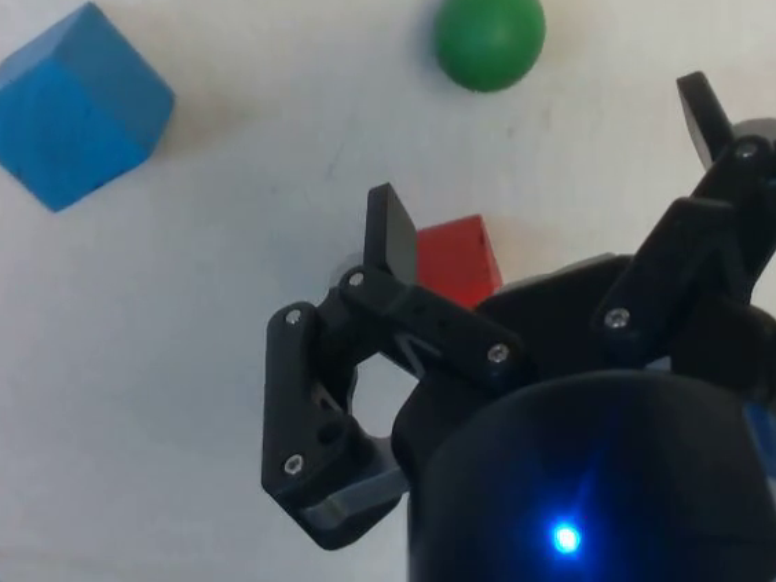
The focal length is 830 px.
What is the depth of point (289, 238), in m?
0.40
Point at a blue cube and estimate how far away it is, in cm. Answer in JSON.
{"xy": [83, 108], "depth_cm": 30.0}
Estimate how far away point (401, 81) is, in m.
0.35
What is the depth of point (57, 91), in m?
0.30
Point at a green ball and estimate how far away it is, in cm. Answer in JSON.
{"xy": [490, 28], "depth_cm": 30.2}
